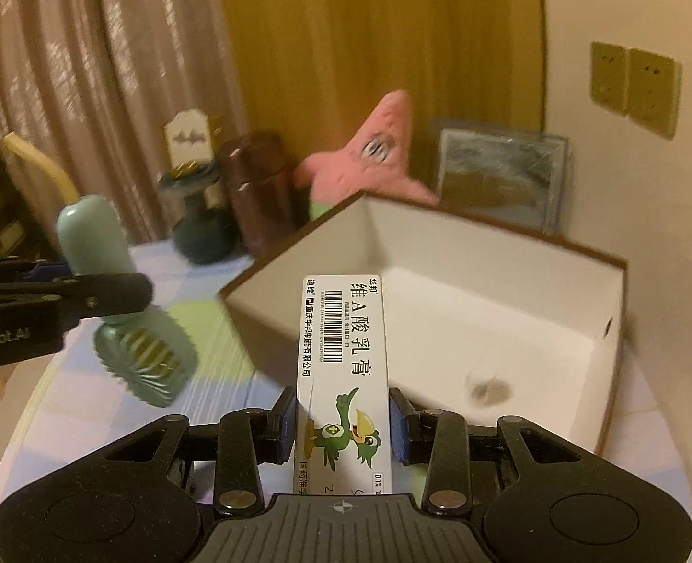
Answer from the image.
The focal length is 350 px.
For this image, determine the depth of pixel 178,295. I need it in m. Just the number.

0.528

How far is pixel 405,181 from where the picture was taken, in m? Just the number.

0.498

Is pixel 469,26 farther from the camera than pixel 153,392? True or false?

True.

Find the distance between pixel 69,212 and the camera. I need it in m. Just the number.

0.120

